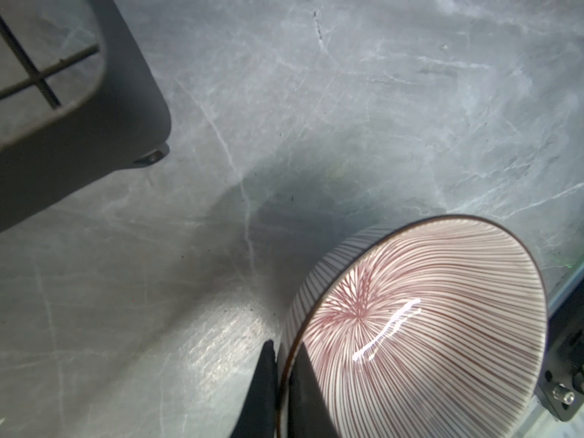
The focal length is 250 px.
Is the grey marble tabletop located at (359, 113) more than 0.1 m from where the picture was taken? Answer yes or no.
Yes
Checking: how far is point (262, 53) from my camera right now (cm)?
It's about 12.0 cm away.
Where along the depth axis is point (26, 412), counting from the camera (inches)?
It's about 4.3 in away.
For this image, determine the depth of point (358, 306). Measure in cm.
Somewhere near 12.9 cm.
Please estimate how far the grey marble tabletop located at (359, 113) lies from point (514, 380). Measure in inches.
Approximately 5.6 in.
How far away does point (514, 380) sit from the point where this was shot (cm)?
Around 11.6 cm.
